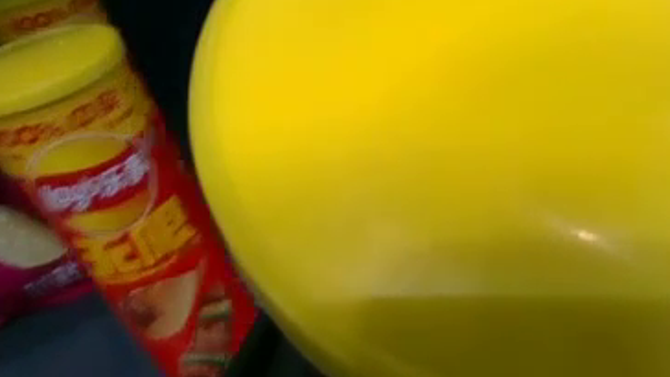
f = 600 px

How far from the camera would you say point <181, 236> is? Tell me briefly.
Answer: Point <181, 236> sits about 30.3 centimetres away.
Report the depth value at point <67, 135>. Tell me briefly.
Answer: Its depth is about 26.4 centimetres.
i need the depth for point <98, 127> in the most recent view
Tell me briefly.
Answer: I'd estimate 26.9 centimetres.
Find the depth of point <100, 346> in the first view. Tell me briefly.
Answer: That's 42.9 centimetres.
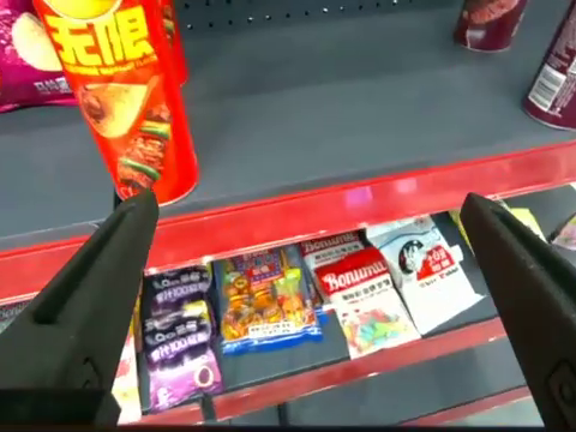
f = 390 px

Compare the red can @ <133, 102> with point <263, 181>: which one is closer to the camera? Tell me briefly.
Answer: The red can @ <133, 102> sits closer.
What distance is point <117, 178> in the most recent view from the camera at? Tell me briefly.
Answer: Its depth is about 26.8 centimetres.
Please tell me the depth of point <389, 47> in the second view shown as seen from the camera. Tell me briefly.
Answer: Around 45.5 centimetres.
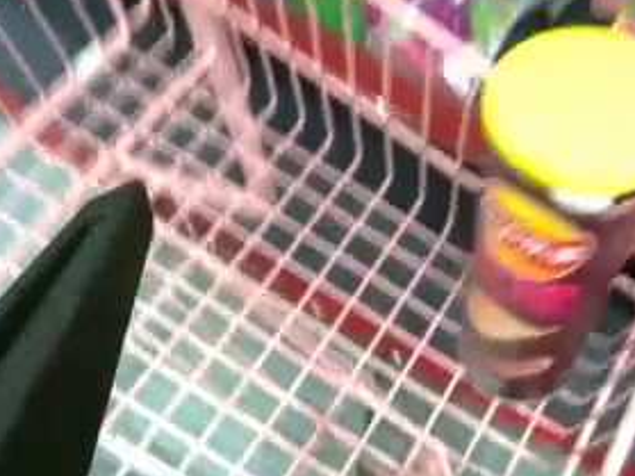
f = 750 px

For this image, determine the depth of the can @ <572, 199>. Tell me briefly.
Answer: The depth is 23.6 centimetres.
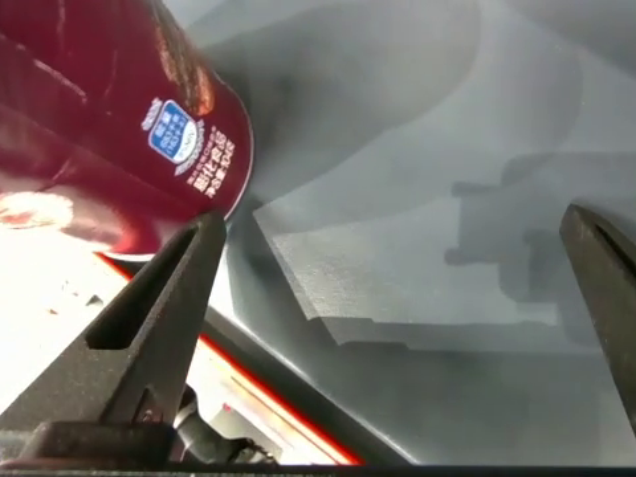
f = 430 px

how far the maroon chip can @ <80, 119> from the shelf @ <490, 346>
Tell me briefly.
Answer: I get 11.4 centimetres.
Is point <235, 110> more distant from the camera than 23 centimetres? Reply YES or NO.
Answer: NO
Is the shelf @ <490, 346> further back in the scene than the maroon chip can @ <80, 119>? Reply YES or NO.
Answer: YES
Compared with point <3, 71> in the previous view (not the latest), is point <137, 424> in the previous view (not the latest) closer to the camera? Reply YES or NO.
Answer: YES
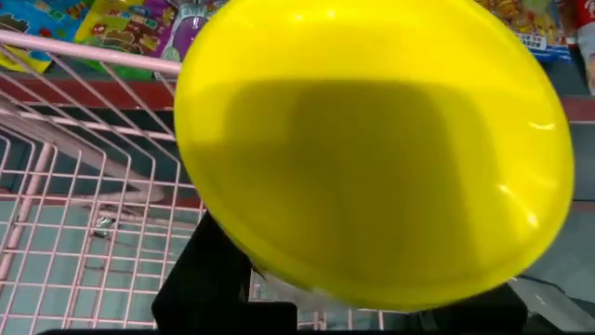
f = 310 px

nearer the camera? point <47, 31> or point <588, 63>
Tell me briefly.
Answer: The nearer one is point <47, 31>.
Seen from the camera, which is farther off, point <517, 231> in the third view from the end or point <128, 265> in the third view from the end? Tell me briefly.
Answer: Point <517, 231> in the third view from the end is further.
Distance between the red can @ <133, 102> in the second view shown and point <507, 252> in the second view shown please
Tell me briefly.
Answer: ~20.6 centimetres
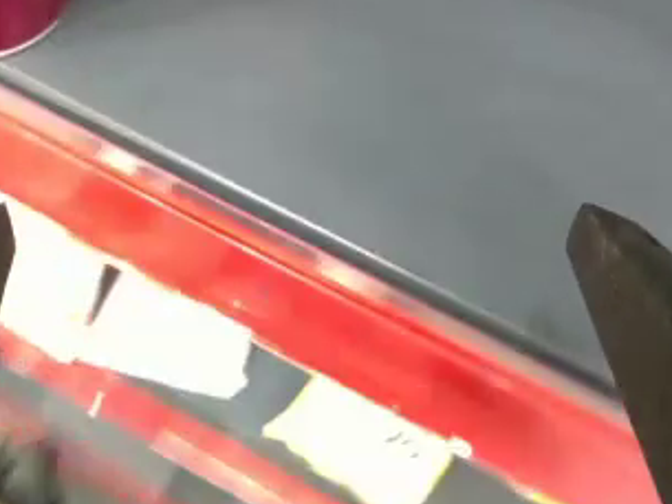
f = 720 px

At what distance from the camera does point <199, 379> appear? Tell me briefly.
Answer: Close to 61.9 centimetres.
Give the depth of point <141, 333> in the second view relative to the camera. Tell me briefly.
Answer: 63.8 centimetres.
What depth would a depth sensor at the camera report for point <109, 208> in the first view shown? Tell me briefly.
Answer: Roughly 28.0 centimetres from the viewpoint.
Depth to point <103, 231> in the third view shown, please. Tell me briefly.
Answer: About 11.9 centimetres from the camera.
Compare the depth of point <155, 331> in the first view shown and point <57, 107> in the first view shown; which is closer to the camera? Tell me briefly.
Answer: Going with point <57, 107> in the first view shown.
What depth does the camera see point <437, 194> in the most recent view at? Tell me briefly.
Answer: About 24.9 centimetres from the camera.
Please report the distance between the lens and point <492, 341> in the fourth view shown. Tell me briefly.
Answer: Maybe 12.3 centimetres.
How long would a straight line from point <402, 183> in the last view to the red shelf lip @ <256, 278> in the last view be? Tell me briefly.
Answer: Best guess: 5.9 centimetres.
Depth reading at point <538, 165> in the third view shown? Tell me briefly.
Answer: I'd say 23.6 centimetres.
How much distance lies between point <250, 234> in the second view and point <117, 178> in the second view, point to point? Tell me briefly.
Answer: Around 10.1 centimetres.
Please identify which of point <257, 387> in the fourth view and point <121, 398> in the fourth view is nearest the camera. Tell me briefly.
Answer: Point <121, 398> in the fourth view, it seems.
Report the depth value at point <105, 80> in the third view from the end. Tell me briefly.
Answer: Somewhere near 8.4 centimetres.
